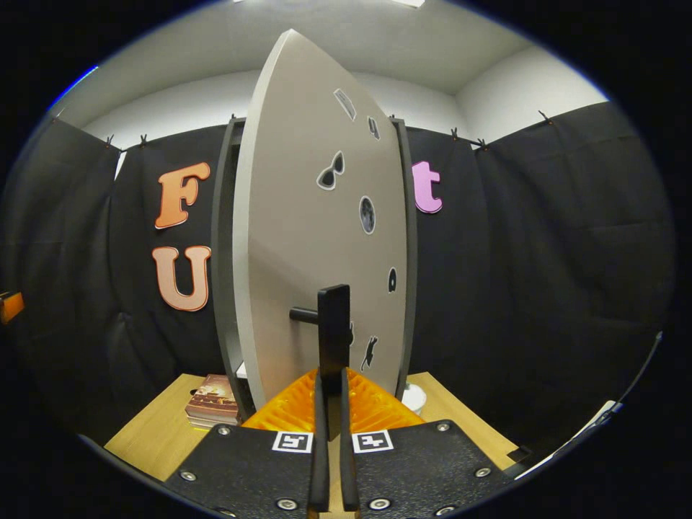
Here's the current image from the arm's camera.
* **point [153, 366] observed depth:** 67.0 cm.
* **distant one of point [454, 239], point [163, 208]:** Point [163, 208].
* **point [173, 125] range from camera:** 69.5 cm.
* **depth to point [420, 107]:** 69.3 cm.
